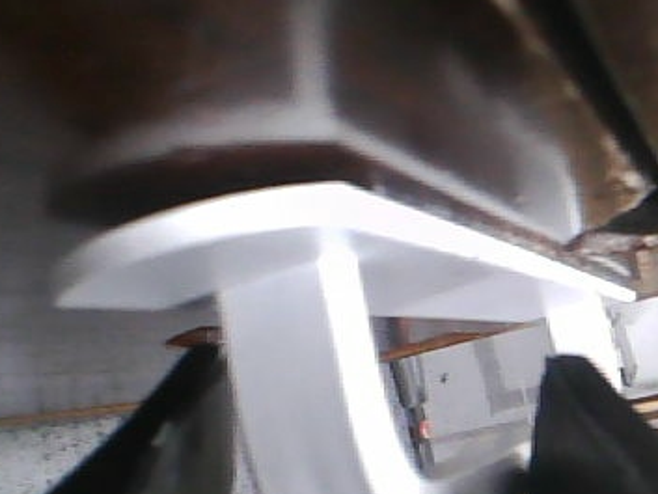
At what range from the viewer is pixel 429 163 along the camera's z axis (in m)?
0.087

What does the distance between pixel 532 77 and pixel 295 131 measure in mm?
20

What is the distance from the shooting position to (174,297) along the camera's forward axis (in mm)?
95

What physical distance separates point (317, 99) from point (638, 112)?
0.038m

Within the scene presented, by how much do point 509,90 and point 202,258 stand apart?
0.100 feet

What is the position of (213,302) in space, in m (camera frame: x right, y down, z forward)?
(-0.013, 0.006, 0.105)

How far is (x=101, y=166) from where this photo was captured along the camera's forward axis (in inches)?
2.79

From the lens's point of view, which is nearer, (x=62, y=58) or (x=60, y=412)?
(x=62, y=58)

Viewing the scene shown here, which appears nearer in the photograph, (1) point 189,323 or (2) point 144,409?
(2) point 144,409

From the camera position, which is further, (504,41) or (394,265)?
(394,265)

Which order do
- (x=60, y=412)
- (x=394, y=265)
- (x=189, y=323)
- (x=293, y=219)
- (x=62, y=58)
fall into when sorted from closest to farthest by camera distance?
1. (x=62, y=58)
2. (x=293, y=219)
3. (x=394, y=265)
4. (x=189, y=323)
5. (x=60, y=412)

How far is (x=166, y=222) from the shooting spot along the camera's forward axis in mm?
78

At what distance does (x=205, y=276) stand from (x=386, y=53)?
3.5 centimetres

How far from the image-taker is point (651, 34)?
0.069 m

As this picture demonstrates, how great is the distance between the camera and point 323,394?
9.1 centimetres

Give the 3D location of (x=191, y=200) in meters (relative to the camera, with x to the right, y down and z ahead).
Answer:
(-0.012, -0.004, 0.083)

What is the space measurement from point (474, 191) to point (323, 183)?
0.023 metres

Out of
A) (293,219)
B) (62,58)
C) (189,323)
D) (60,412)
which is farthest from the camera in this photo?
(60,412)

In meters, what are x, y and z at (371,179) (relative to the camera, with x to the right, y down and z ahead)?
(0.004, -0.006, 0.088)

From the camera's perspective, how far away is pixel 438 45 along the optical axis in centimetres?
6.2

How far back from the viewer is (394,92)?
0.069m

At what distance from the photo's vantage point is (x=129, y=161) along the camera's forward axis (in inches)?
2.80

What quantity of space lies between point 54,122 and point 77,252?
0.96 inches
